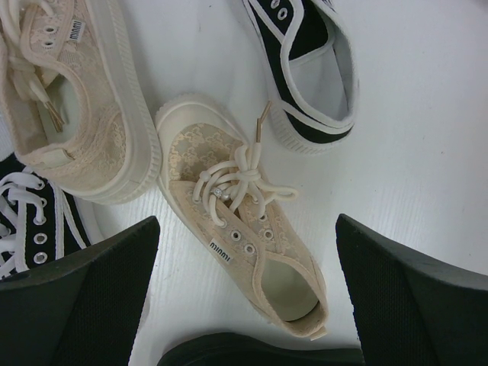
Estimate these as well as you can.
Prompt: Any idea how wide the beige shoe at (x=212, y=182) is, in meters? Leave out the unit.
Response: 0.086

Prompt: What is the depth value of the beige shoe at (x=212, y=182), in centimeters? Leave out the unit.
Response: 25.4

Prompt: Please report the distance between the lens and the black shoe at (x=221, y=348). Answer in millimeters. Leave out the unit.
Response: 300

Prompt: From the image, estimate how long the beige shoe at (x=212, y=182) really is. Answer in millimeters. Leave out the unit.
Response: 219

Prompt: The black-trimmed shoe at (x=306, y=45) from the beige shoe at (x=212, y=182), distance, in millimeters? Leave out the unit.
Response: 152

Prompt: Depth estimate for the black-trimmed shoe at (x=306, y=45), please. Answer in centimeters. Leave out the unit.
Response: 27.2

